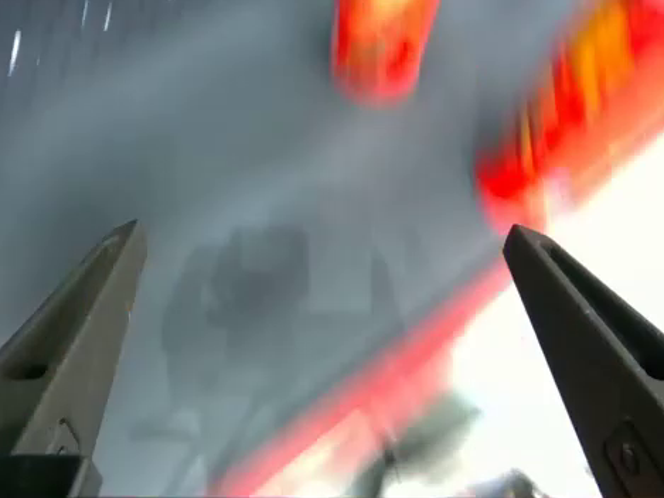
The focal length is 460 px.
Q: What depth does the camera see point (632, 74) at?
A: 21.1 centimetres.
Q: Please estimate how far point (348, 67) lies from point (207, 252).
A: 17.5 centimetres.
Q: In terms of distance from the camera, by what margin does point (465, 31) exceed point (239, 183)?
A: 6.3 centimetres.
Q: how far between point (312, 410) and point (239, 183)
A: 14.9 centimetres.
